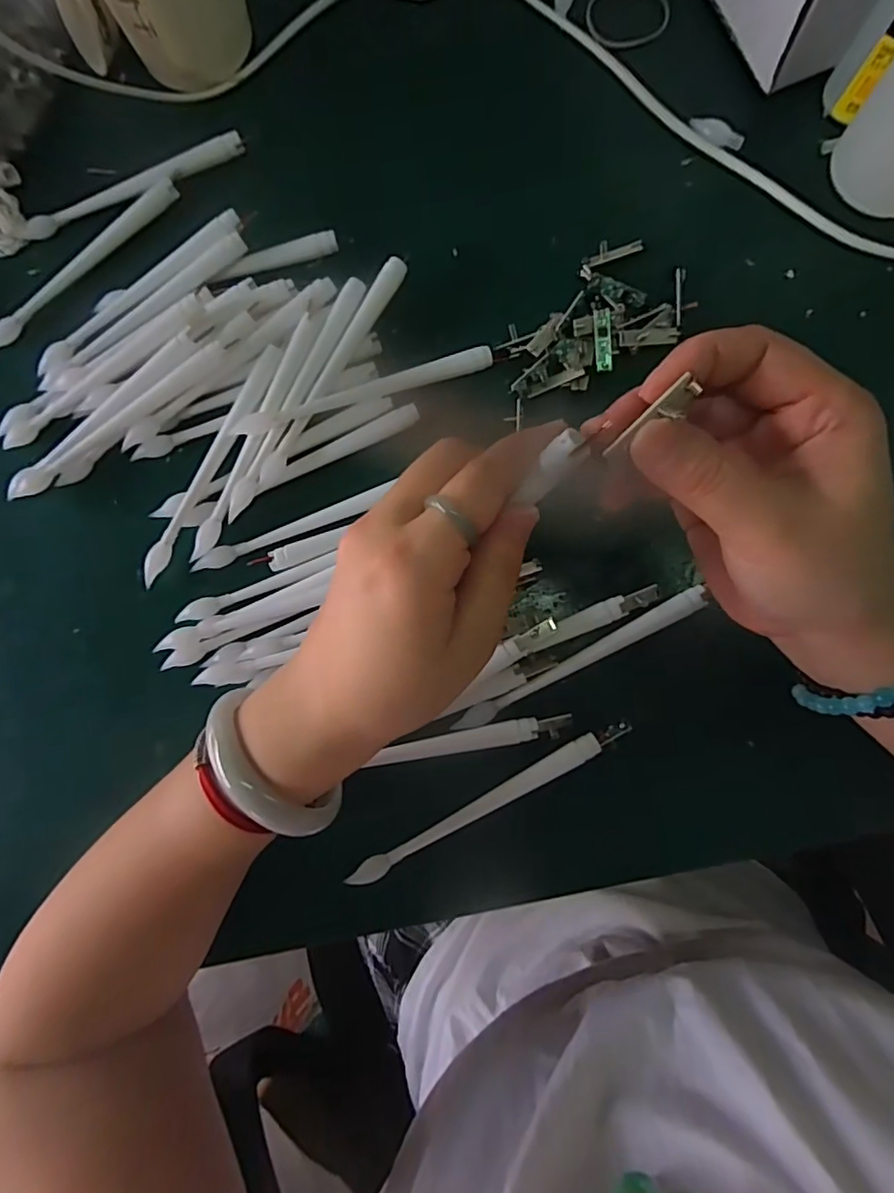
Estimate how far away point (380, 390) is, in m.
0.312
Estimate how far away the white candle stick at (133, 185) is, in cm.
34.6
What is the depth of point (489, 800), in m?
0.290
